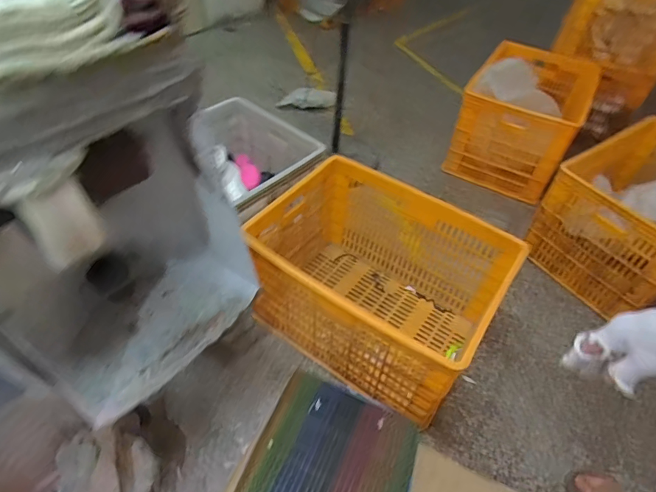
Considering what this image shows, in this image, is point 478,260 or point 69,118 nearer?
point 69,118

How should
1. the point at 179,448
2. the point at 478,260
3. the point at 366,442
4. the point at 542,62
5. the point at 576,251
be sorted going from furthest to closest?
the point at 542,62, the point at 576,251, the point at 478,260, the point at 179,448, the point at 366,442

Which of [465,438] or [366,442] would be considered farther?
[465,438]

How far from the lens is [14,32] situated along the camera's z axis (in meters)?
0.48

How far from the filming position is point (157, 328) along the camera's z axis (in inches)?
35.03

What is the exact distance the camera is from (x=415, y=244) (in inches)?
56.08

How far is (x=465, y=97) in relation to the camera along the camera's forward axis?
1713 mm

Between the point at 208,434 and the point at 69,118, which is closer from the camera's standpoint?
the point at 69,118

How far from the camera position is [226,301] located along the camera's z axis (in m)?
0.93

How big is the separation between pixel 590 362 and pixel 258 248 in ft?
2.44

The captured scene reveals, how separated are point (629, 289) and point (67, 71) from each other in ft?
5.37

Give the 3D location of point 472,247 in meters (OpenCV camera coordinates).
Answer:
(0.454, 0.006, 1.308)

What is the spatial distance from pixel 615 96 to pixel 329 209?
1.84m

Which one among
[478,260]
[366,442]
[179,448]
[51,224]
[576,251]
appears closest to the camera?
[51,224]

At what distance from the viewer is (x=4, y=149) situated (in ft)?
1.66

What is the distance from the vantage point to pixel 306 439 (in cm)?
70.4

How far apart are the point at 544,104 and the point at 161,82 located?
61.45 inches

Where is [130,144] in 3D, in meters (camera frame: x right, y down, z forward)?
(-0.321, -0.165, 0.675)

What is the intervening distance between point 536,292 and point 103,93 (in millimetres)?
1517

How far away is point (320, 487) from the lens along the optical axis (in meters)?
0.66

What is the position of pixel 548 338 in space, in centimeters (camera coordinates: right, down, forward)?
(75.7, 31.7, 142.6)

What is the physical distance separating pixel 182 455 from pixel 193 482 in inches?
2.93

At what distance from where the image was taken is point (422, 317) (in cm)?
144.6
